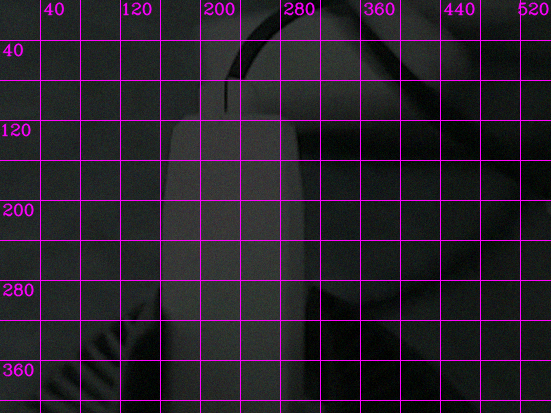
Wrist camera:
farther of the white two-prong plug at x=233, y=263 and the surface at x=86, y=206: the surface at x=86, y=206
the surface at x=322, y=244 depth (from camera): 19.0cm
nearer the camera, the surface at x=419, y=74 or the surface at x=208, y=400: the surface at x=208, y=400
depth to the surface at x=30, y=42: 20.4cm
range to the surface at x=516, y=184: 18.7cm
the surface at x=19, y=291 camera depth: 19.4cm
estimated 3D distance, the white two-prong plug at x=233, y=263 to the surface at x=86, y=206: 8.9cm
